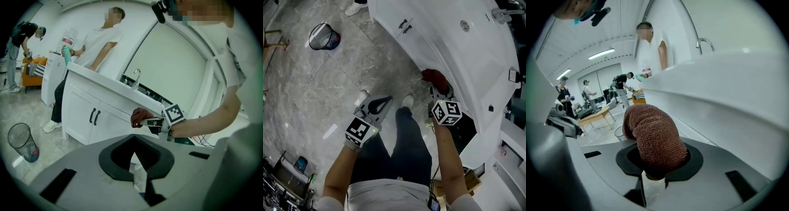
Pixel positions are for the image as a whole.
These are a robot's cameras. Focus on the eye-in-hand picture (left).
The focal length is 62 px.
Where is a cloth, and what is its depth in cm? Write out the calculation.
Position in the image: (138, 116)
Opposite edges: (131, 123), (147, 110)
Span in the image = sqrt((147 - 131)^2 + (123 - 110)^2) = 21 px
Physical span ≈ 9.2 cm
Distance = focal length * physical span / span in the image = 62 * 9.2 / 21 = 27.2 cm
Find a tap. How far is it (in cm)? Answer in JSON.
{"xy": [135, 85], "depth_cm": 70.6}
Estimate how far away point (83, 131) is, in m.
0.41
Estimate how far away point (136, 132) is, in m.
0.42
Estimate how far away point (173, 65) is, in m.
0.87
